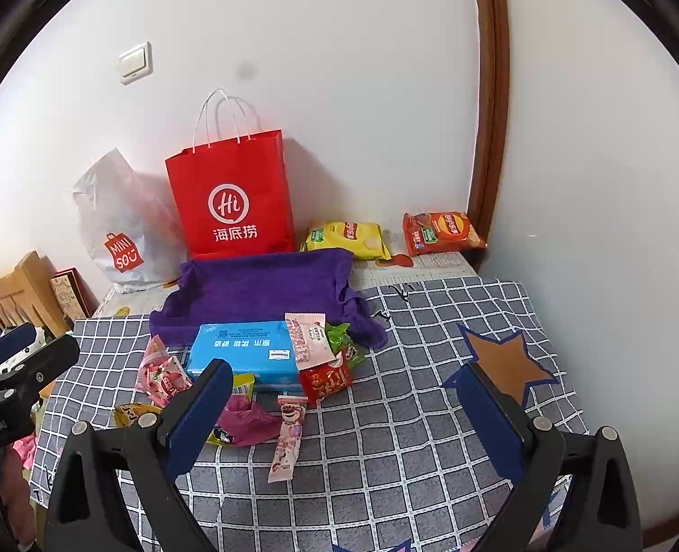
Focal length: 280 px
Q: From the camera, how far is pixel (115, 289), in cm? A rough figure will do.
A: It's roughly 53cm from the lens.
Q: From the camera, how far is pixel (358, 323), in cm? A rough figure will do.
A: It's roughly 40cm from the lens.
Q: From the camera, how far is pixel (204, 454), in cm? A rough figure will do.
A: It's roughly 25cm from the lens.
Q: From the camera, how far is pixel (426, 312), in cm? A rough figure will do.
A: It's roughly 45cm from the lens.
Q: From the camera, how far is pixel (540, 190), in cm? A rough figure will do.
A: It's roughly 43cm from the lens.
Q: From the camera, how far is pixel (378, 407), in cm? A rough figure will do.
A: It's roughly 32cm from the lens.
